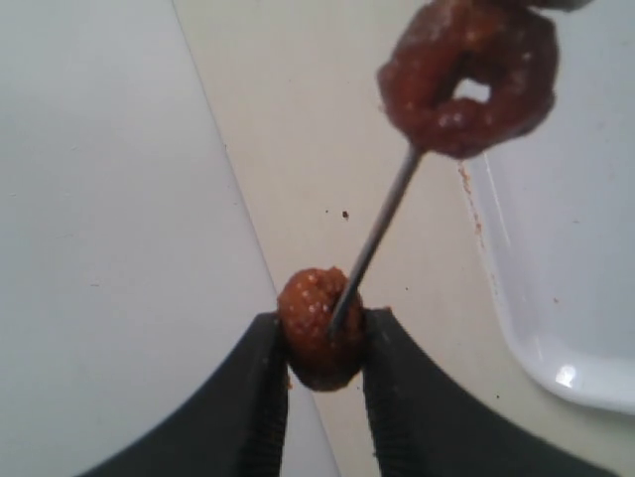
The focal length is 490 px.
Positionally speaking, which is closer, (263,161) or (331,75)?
(331,75)

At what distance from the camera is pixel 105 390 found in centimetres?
30.4

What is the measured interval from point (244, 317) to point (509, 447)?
32.8 cm

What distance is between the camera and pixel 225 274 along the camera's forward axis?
1.224 feet

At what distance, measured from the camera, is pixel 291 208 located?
0.348 m

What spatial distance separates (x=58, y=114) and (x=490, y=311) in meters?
0.285

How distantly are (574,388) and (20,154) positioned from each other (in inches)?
12.71

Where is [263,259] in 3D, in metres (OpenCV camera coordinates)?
(-0.043, 0.035, 0.398)

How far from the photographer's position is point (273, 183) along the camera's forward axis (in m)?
0.356

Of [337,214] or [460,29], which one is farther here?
[337,214]

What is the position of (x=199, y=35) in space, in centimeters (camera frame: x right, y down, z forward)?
(-8.7, -13.6, 37.1)

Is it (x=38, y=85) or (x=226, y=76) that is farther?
(x=226, y=76)

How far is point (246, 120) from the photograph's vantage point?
1.177ft

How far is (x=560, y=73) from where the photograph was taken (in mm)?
192

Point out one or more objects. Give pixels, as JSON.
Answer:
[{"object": "metal skewer", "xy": [382, 224]}]

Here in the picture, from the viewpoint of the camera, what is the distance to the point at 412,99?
3.25 inches

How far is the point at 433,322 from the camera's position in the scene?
28.0 cm

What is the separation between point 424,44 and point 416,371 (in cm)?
5.5
